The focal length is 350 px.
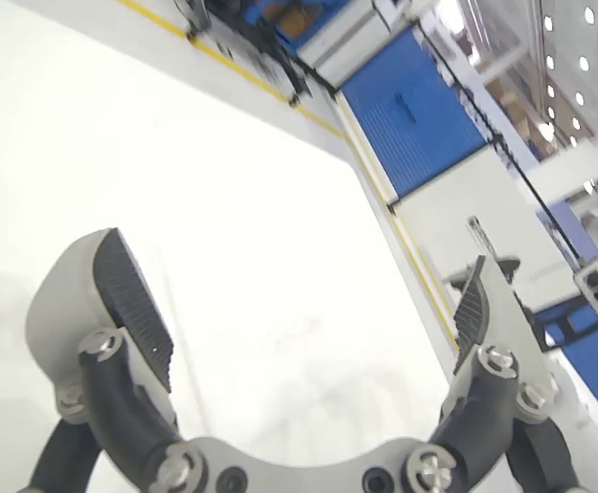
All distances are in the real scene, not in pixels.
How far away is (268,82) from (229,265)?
267.0 centimetres

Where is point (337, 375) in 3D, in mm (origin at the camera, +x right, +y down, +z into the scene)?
(49, 164, 443)

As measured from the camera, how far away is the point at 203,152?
443 mm

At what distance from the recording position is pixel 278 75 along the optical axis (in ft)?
9.65

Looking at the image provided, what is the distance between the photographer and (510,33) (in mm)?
4959

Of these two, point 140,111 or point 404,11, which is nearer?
point 140,111

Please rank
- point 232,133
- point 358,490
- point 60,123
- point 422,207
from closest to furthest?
1. point 358,490
2. point 60,123
3. point 232,133
4. point 422,207

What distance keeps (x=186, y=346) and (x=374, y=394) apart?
304 millimetres

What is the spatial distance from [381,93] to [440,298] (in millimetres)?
2019

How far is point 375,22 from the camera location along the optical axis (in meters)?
3.04

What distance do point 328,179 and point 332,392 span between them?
0.43m

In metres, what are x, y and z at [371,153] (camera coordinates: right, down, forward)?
(0.714, -0.913, 3.393)

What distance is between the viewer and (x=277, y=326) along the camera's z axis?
0.40 metres

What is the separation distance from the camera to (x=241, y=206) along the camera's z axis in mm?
451

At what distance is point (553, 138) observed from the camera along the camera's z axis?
5067 millimetres

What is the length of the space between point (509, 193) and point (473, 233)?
40.6 cm

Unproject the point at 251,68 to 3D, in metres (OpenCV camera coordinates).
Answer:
(-0.355, -1.339, 2.608)

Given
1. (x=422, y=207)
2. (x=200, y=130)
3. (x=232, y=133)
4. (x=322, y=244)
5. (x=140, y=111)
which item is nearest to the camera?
(x=140, y=111)

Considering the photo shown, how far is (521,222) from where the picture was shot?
2.61 meters

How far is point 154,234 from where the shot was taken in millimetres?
329

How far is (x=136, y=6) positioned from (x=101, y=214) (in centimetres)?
214.8

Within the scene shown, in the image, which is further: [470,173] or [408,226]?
[408,226]
